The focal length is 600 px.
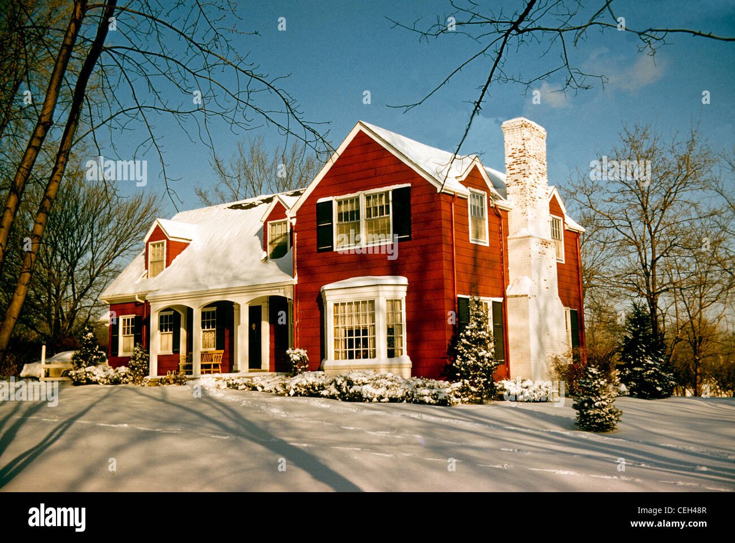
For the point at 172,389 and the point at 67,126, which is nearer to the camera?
the point at 67,126

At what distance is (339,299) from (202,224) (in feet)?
38.5

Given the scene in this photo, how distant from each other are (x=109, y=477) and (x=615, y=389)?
9.25 meters

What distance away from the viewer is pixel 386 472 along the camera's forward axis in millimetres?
7586

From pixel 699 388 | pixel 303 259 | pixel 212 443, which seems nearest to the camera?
pixel 212 443

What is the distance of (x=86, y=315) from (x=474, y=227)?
25376mm

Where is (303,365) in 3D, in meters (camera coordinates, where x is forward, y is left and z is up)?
(18.19, 1.94, -2.86)

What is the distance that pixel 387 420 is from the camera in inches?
449

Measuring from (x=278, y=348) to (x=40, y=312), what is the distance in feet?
57.8

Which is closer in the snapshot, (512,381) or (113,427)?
(113,427)

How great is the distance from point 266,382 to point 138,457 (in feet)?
28.1

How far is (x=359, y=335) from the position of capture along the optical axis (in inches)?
679

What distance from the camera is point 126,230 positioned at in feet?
114

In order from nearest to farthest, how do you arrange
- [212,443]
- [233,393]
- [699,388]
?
[212,443]
[233,393]
[699,388]

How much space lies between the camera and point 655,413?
1367 centimetres

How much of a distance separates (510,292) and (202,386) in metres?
9.82

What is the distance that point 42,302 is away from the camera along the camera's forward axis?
101ft

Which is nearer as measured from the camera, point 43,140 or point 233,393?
point 43,140

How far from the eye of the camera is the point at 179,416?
39.1ft

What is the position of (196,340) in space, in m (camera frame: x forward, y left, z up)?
(20.86, 5.93, -2.39)

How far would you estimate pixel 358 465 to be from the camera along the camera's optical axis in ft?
25.9

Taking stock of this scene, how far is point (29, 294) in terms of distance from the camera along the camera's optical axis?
2978 centimetres

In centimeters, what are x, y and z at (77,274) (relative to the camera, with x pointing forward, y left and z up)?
(3300, 1590, -19)
